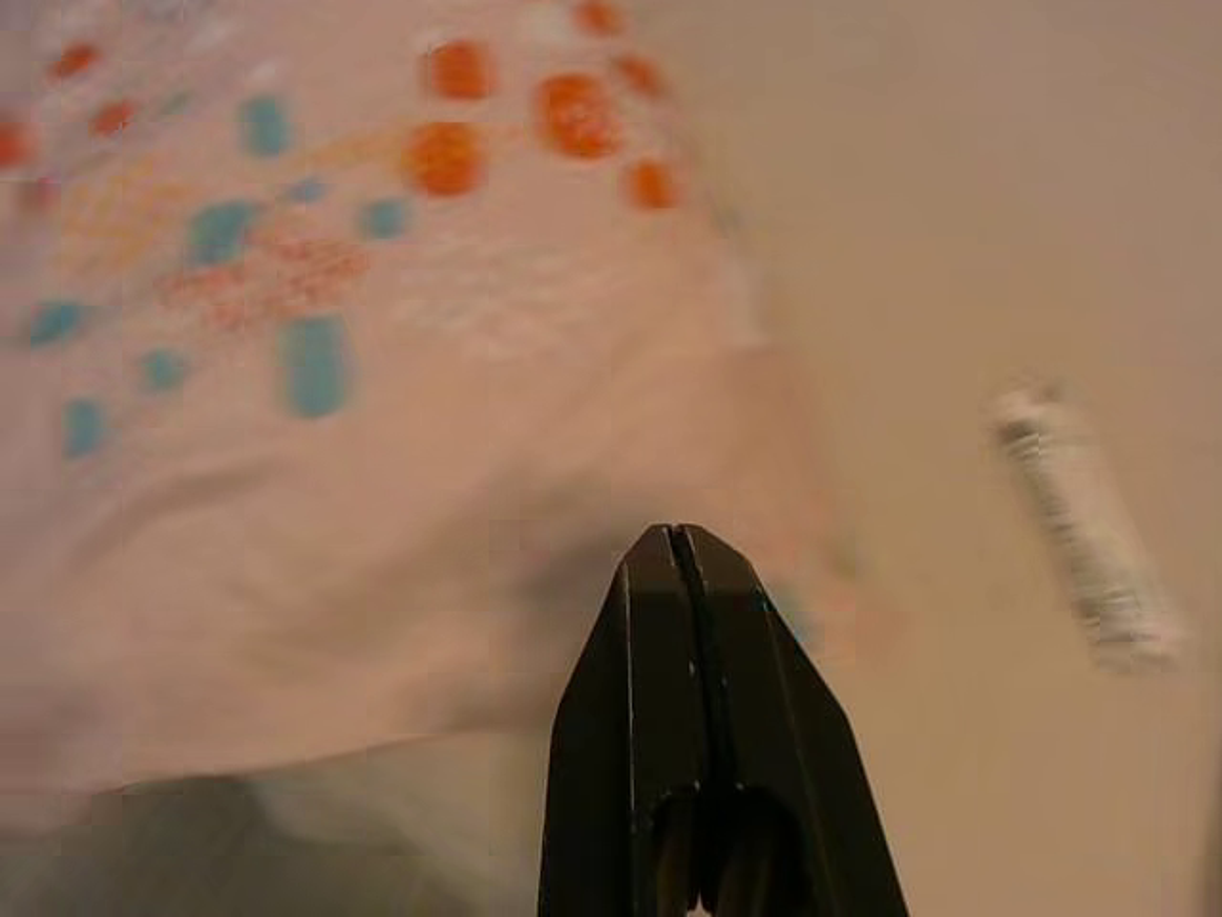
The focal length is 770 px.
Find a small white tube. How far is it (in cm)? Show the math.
Position in the image: (1089, 524)
Edge pixels: (1023, 384), (1151, 668)
Span in the image = √((1151 − 1023)² + (668 − 384)²) = 312 px
Real span ≈ 15.3 cm
Distance = focal length × real span / span in the image = 770 × 15.3 / 312 = 37.8 cm
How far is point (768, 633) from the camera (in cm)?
8.1
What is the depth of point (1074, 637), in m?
0.363
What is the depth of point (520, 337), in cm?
27.1
